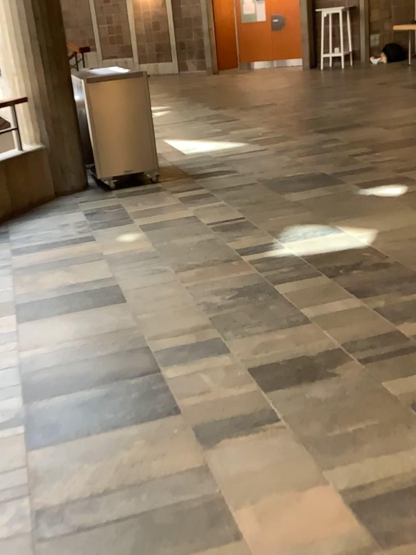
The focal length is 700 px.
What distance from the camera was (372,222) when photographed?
15.4ft

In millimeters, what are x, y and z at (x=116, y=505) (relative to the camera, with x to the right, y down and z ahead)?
(-294, 728, 2284)

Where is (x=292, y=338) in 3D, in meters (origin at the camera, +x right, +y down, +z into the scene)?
(0.39, 0.28, 3.26)

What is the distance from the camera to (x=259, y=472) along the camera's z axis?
7.78 feet

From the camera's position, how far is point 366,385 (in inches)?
111

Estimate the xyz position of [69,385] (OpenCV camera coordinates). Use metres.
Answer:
(-0.59, 0.46, 3.04)

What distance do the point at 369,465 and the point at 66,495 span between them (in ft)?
3.28

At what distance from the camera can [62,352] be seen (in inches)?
131

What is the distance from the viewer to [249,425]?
264 cm

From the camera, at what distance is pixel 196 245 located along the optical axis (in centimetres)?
459

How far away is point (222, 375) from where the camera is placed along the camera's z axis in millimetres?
3008

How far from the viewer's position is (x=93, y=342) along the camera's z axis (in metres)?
3.41

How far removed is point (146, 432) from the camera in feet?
8.73
